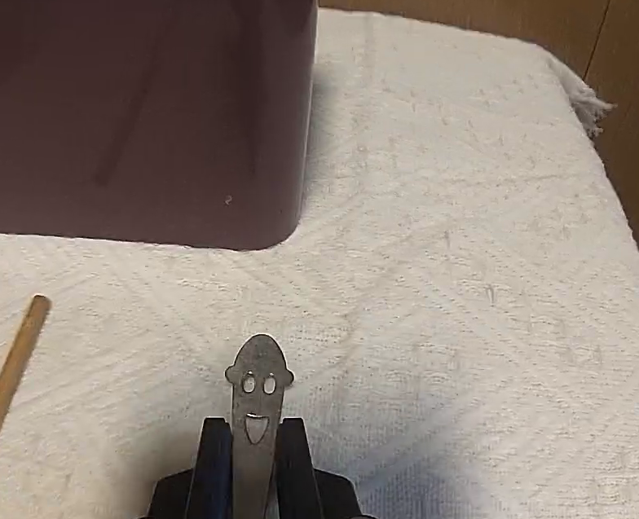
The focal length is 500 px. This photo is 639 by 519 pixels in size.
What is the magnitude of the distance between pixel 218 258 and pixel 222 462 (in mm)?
73

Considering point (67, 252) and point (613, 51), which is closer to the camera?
point (67, 252)

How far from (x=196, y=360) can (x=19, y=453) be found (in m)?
0.055

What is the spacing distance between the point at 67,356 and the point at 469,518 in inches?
4.60

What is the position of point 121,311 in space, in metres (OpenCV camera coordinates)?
(-0.058, 0.015, 0.139)

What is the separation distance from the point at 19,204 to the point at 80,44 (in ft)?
0.234

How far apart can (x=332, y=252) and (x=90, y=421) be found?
0.290 ft

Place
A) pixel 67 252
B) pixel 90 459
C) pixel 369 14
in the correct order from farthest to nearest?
pixel 369 14 > pixel 67 252 > pixel 90 459

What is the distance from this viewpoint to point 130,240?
15.6 cm

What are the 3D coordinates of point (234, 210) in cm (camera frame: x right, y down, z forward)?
(-2.5, -1.5, 14.6)

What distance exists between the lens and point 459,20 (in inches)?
12.02

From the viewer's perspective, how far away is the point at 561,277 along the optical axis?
0.161 metres

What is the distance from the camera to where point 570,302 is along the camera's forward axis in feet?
0.506

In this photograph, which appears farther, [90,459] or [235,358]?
[235,358]

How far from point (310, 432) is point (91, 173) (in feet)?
0.319

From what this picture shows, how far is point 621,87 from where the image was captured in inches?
12.52

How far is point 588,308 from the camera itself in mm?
154

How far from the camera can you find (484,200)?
0.183 metres

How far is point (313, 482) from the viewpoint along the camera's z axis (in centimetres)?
9.4

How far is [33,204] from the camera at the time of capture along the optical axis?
148mm

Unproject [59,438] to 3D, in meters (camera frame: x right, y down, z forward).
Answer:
(-0.067, 0.046, 0.111)

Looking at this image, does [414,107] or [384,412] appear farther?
[414,107]

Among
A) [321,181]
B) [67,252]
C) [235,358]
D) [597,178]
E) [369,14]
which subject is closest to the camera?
[235,358]
